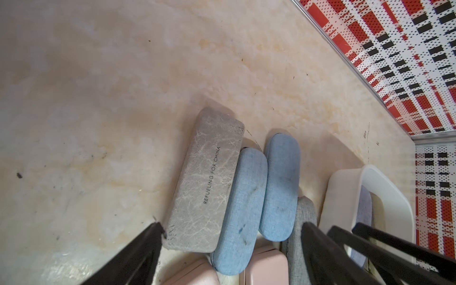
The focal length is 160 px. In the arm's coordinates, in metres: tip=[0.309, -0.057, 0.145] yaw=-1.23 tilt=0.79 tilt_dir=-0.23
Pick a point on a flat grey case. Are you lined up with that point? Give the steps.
Flat grey case: at (204, 187)
Spot straight below the gripper: (187, 203)
Offset right in the image ~ 0.019 m
Offset up in the image ~ 0.015 m
Image right, in the arm's axes = (cos(yaw), sin(yaw)) = (cos(-1.23), sin(-1.23)) = (0.334, -0.942)
Image up, in the arm's axes = (-sin(yaw), cos(yaw)) = (0.942, 0.334)
Move = offset right * image right + offset up * image up = 0.019 * (0.334, -0.942) + 0.015 * (0.942, 0.334) = (0.020, -0.013) m
Goal = tip + move = (0.309, -0.057) + (0.020, -0.013) = (0.329, -0.070) m
Length of the move = sqrt(0.020**2 + (-0.013)**2) = 0.024 m
Lined up (within 0.02 m)? 0.024 >= 0.02, so no
